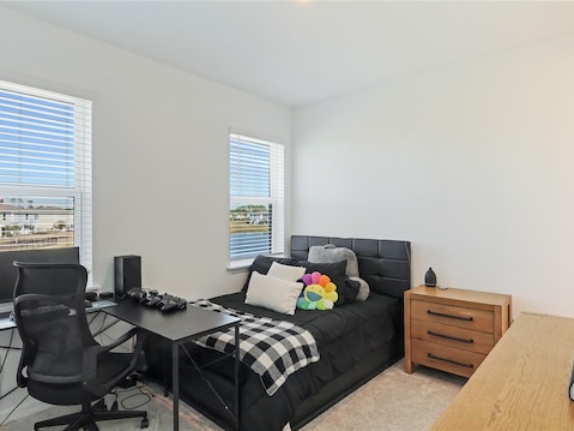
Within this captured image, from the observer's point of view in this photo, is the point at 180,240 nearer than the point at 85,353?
No

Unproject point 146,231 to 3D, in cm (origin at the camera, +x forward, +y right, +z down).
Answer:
(296, -120, 13)

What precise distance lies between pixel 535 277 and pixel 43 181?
3788mm

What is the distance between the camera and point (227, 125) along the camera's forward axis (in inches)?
143

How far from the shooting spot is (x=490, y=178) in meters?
3.07

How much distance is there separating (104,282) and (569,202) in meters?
3.59

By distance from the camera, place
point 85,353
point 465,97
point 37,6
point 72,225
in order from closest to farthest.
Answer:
point 85,353
point 37,6
point 72,225
point 465,97

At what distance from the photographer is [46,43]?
7.83 ft

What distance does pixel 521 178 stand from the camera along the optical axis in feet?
9.60

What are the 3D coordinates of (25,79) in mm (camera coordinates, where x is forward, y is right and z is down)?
(2293, -1766, -915)

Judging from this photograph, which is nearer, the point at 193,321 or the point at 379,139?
the point at 193,321

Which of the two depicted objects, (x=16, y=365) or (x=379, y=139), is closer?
(x=16, y=365)

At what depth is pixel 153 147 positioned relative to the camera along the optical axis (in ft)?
9.88

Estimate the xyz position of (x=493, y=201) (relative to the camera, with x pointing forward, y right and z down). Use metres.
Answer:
(3.05, 1.73, -0.12)

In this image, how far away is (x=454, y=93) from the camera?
324 centimetres

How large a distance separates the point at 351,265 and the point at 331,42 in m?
2.02

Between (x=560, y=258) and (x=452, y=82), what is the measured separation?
5.58 ft

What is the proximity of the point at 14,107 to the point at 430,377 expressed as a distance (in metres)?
3.72

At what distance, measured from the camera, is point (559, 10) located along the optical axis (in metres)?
2.41

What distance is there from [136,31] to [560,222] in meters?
3.48

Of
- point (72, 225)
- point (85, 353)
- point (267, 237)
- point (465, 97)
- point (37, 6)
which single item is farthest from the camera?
point (267, 237)

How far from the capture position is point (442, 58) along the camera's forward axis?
308 cm

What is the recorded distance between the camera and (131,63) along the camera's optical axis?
2.85 meters
